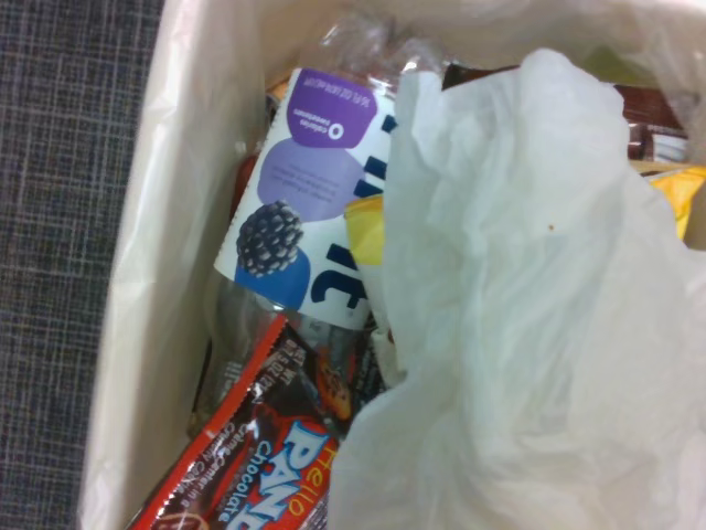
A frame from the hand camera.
Estimate the distance between the camera and the surface at (124, 292).
A. 20.0 cm
B. 35.7 cm
A
What's the depth to the surface at (160, 107)?
A. 20.4 cm
B. 9.5 cm
C. 4.4 cm
A
The surface at (125, 317): less than 9 cm from camera?
A. Yes
B. No
B
Calculate the distance from the surface at (160, 107) to the surface at (125, 317).
A. 3.6 cm
B. 6.5 cm
B
